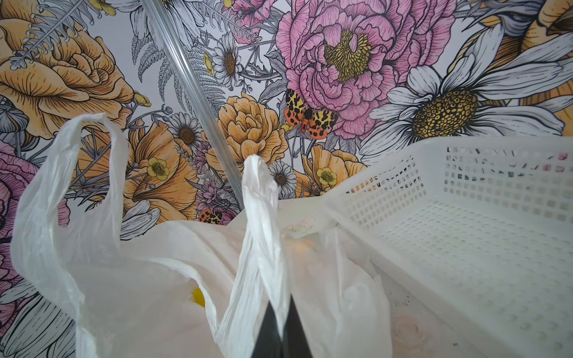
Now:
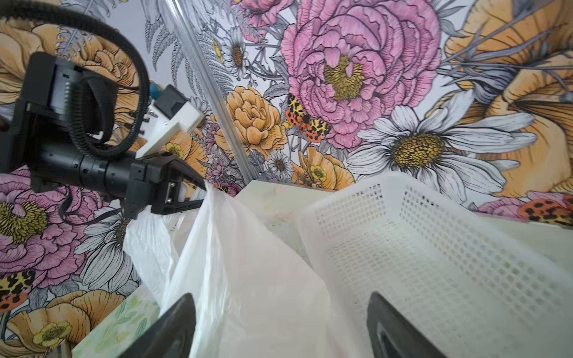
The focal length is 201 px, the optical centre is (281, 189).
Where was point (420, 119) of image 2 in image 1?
[442, 76]
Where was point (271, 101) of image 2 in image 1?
[268, 104]
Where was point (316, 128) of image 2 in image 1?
[320, 121]
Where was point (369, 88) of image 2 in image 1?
[377, 58]
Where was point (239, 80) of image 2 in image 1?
[232, 89]
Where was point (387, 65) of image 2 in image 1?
[396, 26]
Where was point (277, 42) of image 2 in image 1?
[271, 36]
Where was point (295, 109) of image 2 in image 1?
[294, 106]
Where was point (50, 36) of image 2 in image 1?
[18, 31]
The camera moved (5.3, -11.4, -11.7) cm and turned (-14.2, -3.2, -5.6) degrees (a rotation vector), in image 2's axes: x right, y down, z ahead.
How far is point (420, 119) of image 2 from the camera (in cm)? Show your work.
Same point in image 1: (442, 76)
Lens distortion: small, but non-square pixels can throw off triangulation
Depth ≈ 41.8 cm
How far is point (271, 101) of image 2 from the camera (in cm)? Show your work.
Same point in image 1: (268, 104)
Lens distortion: small
Corrected for the turn = (268, 104) rotated by (14.2, 3.2, 5.6) degrees = (290, 37)
Shift in y = 37 − 101 = -64 px
Pixels from centre = 37 − 189 = -152 px
Depth = (focal length × move down − pixels from centre × move ahead) / shift = (201 × (-11.4) − (-152) × (-11.7)) / (-64) = (-2291.4 − 1778.4) / (-64) = -4069.8 / (-64) = 63.6 cm
